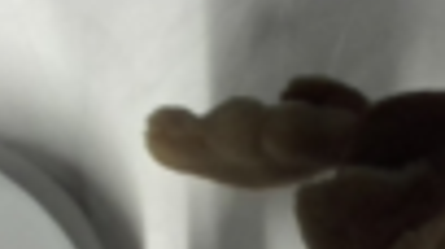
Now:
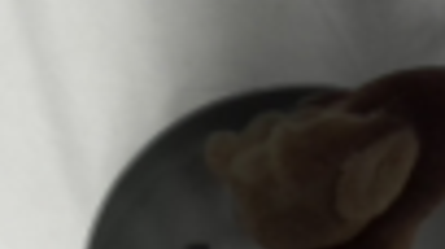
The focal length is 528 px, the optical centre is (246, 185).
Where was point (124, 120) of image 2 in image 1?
out of view
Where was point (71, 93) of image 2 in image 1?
out of view
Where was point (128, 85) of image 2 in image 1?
out of view
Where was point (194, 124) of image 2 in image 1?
out of view
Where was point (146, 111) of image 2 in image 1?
out of view
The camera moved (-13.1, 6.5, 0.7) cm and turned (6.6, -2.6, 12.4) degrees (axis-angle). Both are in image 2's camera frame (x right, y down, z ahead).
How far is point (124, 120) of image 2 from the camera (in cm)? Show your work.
In image 1: out of view, so can't triangulate
Estimated depth ~ 25.8 cm
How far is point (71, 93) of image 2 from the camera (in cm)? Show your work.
In image 1: out of view, so can't triangulate
Estimated depth ~ 25.8 cm
